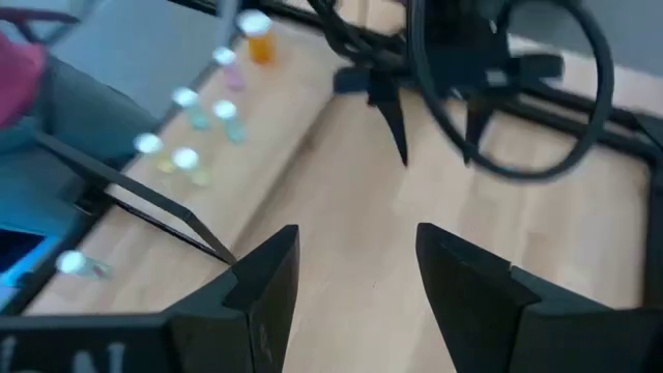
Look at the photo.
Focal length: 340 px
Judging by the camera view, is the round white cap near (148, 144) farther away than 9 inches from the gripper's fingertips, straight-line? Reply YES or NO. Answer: YES
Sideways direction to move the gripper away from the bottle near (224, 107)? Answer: right
